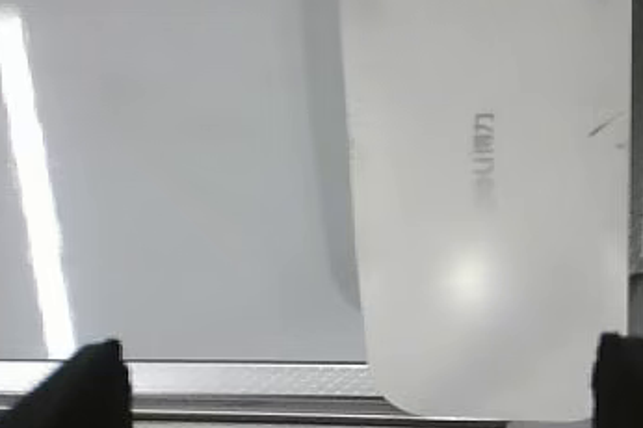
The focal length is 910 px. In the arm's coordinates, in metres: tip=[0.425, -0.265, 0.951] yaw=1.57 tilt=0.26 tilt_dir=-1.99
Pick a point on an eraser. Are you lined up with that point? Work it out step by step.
Eraser: at (491, 131)
Where the gripper would land: (443, 199)
Offset right in the image ~ 0.010 m
Offset up in the image ~ 0.016 m
Image right, in the arm's axes = (cos(yaw), sin(yaw)) = (cos(1.57), sin(1.57)) = (0.001, 1.000)
Image up, in the arm's axes = (-sin(yaw), cos(yaw)) = (-1.000, 0.001)
Move = offset right * image right + offset up * image up = 0.010 * (0.001, 1.000) + 0.016 * (-1.000, 0.001) = (-0.016, 0.010) m
Target = tip + move = (0.425, -0.265) + (-0.016, 0.010) = (0.409, -0.255) m
Distance to move = sqrt((-0.016)**2 + 0.010**2) = 0.019 m
Lined up (within 0.02 m)? 0.019 < 0.02, so yes
